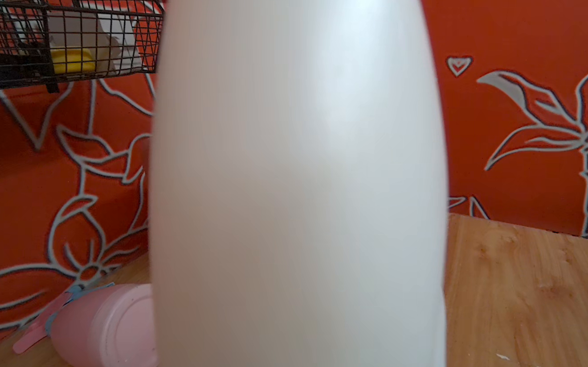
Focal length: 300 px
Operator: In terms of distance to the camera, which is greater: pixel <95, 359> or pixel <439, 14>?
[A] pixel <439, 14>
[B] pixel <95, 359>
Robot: A
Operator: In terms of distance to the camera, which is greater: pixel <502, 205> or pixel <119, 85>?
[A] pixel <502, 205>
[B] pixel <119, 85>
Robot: A
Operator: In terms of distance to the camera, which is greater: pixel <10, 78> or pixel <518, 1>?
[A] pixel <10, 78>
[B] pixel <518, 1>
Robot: B
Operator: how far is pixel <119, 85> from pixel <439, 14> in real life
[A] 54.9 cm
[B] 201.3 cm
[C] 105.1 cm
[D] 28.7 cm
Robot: A
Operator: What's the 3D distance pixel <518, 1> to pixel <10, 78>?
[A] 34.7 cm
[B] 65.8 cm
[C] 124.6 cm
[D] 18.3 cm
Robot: B
